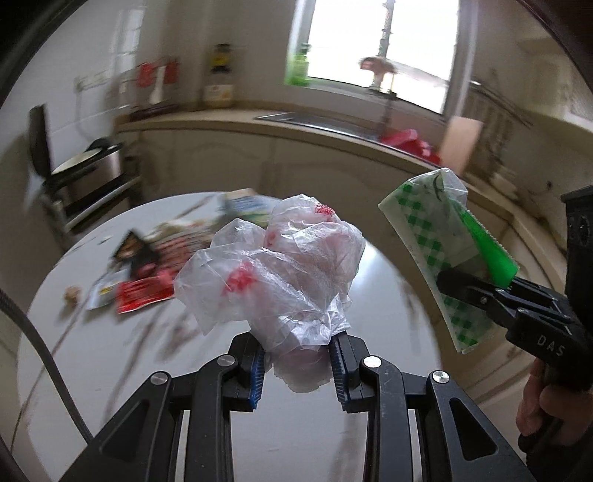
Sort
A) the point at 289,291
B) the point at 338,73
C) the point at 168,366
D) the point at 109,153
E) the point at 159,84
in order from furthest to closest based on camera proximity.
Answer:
1. the point at 338,73
2. the point at 159,84
3. the point at 109,153
4. the point at 168,366
5. the point at 289,291

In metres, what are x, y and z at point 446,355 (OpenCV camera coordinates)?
(0.629, 0.415, 0.813)

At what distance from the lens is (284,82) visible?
44.18 inches

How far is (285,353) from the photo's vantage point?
91 mm

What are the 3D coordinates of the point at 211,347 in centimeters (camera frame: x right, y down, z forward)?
(-10.2, 10.9, 26.4)

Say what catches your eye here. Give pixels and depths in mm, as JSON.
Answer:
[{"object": "tabletop", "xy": [304, 426], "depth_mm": 210}]

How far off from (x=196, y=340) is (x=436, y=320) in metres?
1.114

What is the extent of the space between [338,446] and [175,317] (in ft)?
0.835

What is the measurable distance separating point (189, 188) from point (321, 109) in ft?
2.753

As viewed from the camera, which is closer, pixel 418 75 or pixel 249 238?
pixel 249 238

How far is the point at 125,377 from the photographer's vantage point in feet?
0.674

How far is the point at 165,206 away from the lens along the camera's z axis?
1.559 ft

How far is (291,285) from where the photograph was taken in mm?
96

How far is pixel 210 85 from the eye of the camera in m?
1.080

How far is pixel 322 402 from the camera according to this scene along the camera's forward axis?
0.766 ft

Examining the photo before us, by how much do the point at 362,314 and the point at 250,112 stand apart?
1.100m

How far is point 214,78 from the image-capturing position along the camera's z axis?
1081mm

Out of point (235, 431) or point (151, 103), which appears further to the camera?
point (151, 103)
